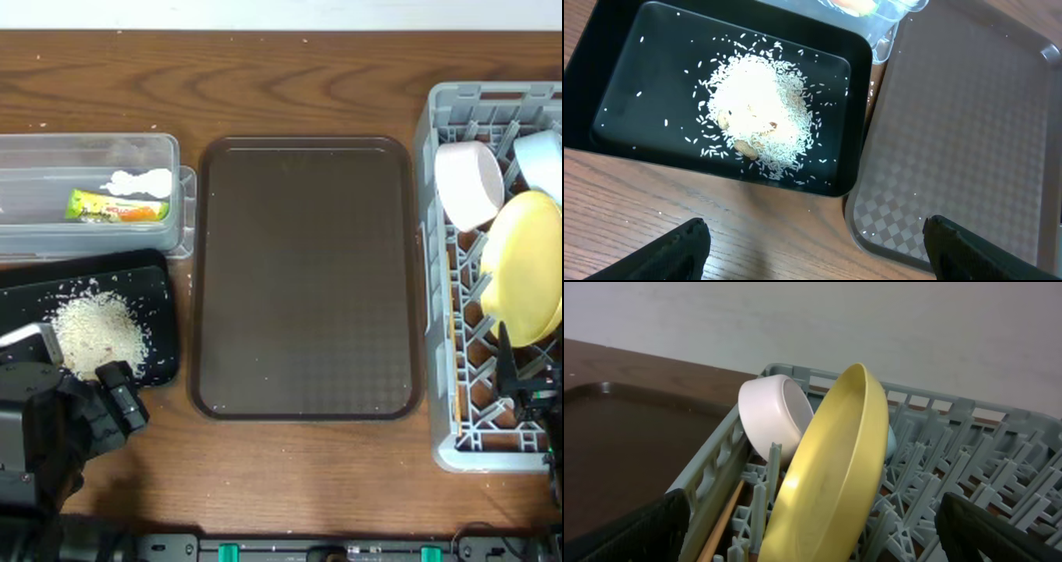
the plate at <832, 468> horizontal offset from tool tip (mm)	20 right
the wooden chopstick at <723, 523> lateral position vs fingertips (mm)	84 left
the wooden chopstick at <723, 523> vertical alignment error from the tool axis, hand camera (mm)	120 down
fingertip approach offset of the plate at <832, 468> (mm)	127
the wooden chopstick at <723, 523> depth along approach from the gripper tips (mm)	107
